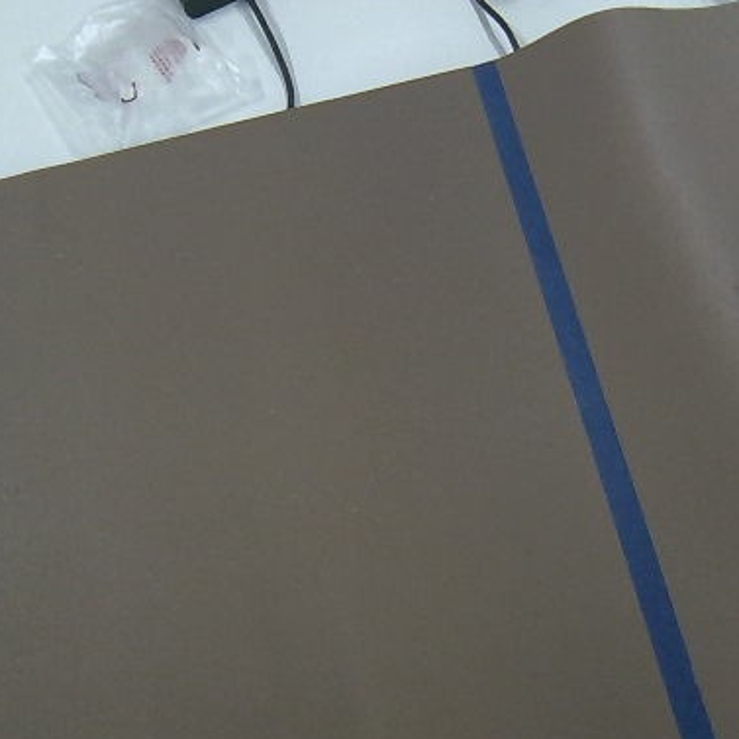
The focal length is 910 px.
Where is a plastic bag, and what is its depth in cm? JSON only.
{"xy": [134, 79], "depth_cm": 53.0}
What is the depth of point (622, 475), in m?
0.314
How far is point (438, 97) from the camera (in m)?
0.378
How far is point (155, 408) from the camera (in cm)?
33.9
